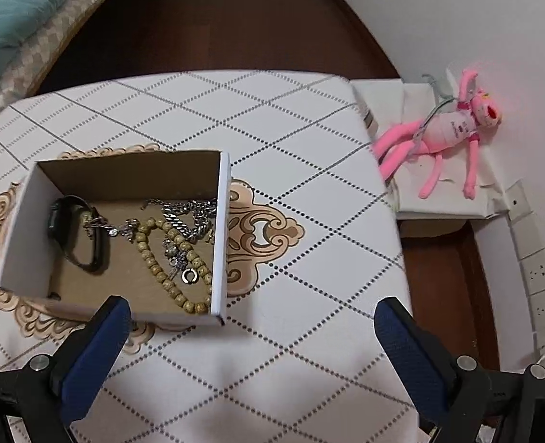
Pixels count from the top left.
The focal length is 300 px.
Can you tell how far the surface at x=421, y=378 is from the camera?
2.9 in

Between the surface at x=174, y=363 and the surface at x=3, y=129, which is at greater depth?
the surface at x=3, y=129

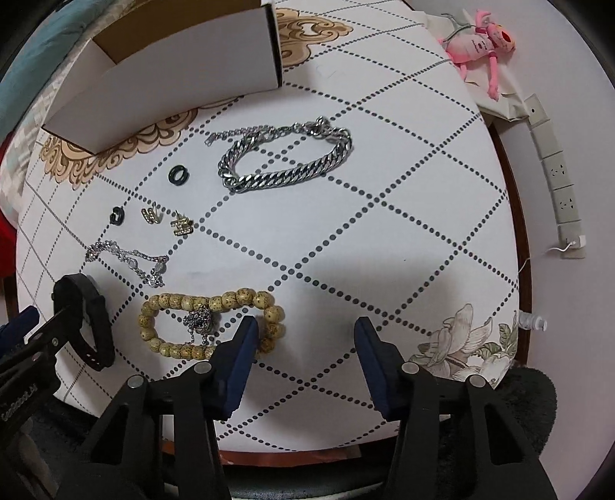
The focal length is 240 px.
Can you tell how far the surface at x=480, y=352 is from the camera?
5.0 in

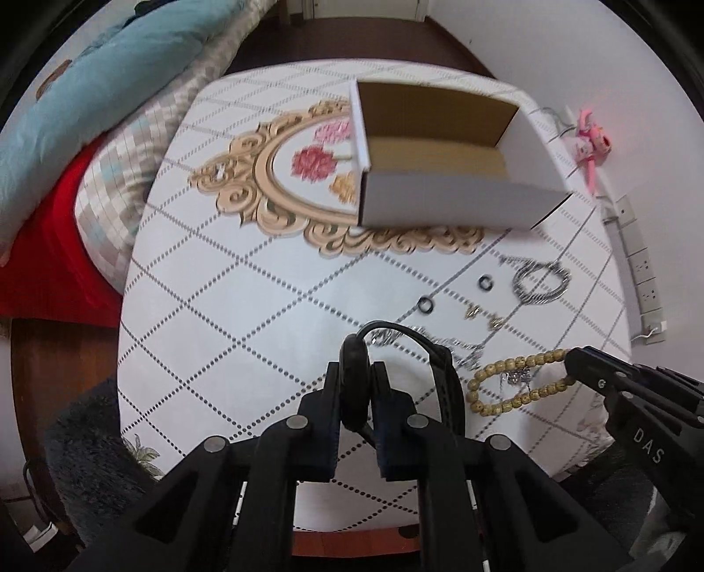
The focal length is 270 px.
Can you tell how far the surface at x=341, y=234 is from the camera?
8.4 in

